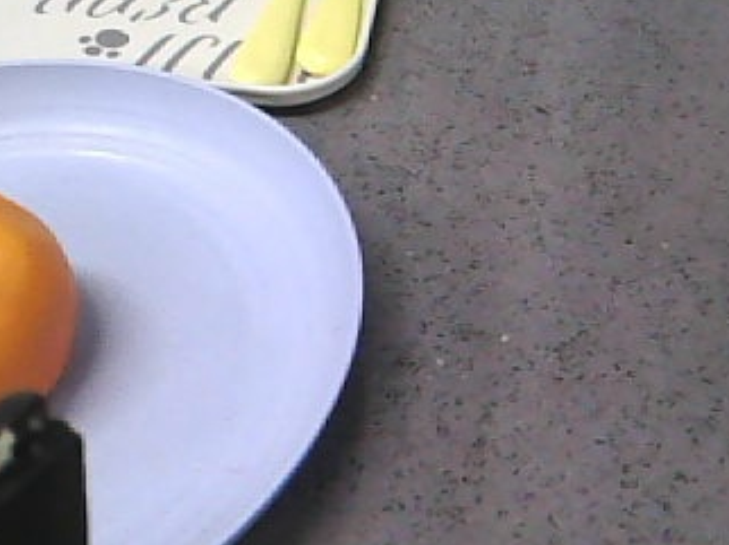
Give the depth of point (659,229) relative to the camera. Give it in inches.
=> 15.1 inches
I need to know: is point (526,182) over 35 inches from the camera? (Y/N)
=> N
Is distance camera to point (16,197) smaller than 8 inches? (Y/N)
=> N
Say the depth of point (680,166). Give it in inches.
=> 16.0 inches
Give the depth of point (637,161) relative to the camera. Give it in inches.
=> 16.1 inches
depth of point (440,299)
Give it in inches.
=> 14.3 inches
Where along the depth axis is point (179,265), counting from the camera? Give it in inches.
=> 14.6 inches
